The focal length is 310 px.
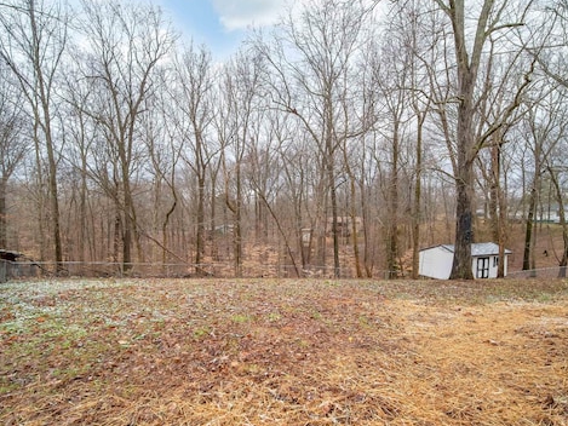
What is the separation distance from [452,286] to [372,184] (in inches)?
482

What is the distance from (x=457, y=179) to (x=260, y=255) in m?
14.3

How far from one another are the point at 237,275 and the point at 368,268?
7616 mm

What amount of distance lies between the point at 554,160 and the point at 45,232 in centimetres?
3119

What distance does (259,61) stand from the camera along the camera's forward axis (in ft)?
49.9

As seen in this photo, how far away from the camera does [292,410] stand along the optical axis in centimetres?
202

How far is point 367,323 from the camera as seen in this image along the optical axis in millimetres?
3860

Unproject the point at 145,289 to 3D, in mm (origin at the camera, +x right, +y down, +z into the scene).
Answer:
(-2805, 1589, 6375)

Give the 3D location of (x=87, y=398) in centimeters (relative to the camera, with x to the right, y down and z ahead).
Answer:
(-142, 136, 226)

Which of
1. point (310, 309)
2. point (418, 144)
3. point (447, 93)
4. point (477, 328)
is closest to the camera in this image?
point (477, 328)

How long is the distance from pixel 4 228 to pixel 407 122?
75.2ft

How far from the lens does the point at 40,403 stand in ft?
7.28

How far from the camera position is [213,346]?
3.18 m

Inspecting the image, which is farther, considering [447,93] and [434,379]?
[447,93]

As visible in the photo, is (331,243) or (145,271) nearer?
(145,271)

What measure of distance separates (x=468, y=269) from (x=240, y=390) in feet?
24.2

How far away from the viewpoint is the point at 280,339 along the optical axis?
3349mm

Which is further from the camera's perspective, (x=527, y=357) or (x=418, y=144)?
(x=418, y=144)

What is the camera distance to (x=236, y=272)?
15.7 m

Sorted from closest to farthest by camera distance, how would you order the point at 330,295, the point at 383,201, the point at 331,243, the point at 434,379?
the point at 434,379
the point at 330,295
the point at 383,201
the point at 331,243

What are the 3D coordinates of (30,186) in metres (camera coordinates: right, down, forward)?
(-15.94, -1.60, 20.37)

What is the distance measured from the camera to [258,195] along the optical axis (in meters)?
18.5

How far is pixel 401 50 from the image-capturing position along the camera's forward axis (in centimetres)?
1157
